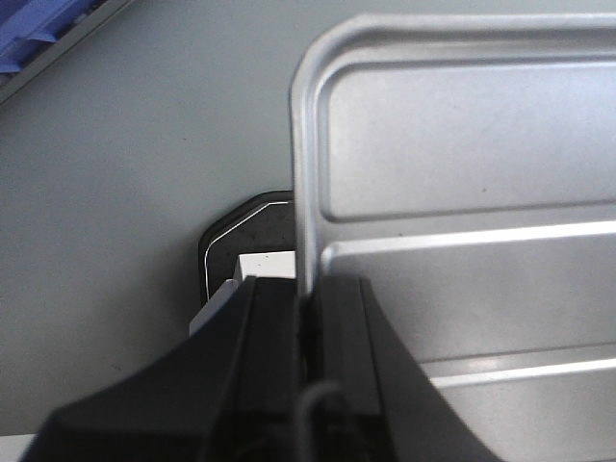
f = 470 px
Question: How much farther from the camera is the point at x=574, y=397 than the tray @ x=462, y=144 (cm)? Answer in JSON.
Answer: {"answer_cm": 3.0}

Question: How far is the point at x=66, y=183 from where the picture was taken (cm)? Answer in JSON.
Answer: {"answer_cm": 90.7}

Question: Compare the point at x=271, y=423 with the point at x=559, y=150: which one is closer to the camera? Answer in JSON.
Answer: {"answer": "point at x=271, y=423"}

Question: Let me know the depth of the point at x=342, y=424. In cm, please. Answer in JSON.
Answer: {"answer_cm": 7.0}

Question: Not the pixel distance, the real one: how far is the tray @ x=462, y=144 from the point at x=66, y=183 (cm)? Answer in JSON.
Answer: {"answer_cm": 91.6}

